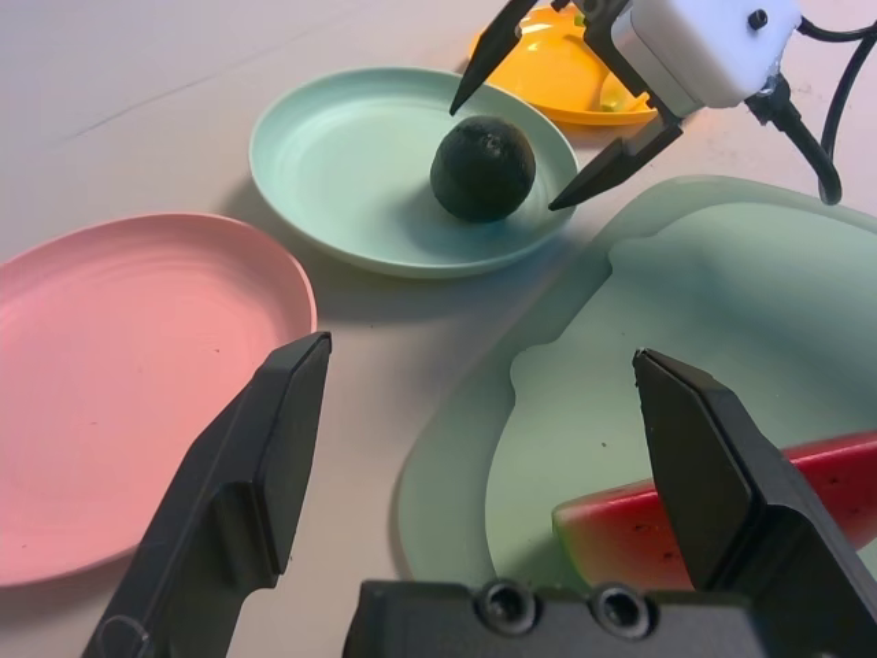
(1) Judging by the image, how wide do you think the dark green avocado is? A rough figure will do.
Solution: 57mm.
